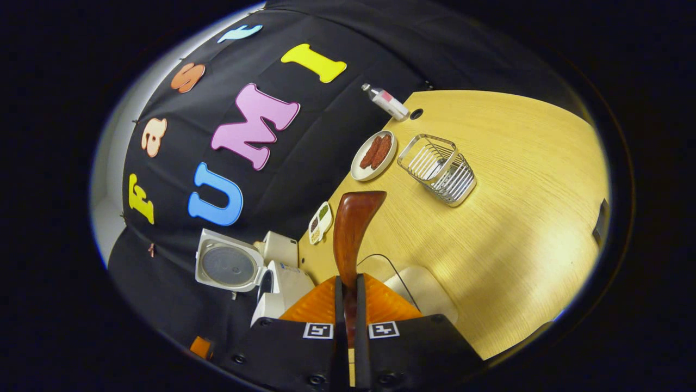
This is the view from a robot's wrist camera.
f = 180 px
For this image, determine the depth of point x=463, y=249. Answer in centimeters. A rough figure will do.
20 centimeters from the camera.
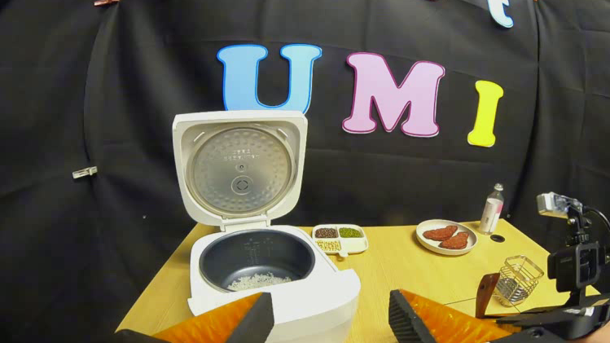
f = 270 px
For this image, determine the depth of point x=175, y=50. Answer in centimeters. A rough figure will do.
67 centimeters from the camera.
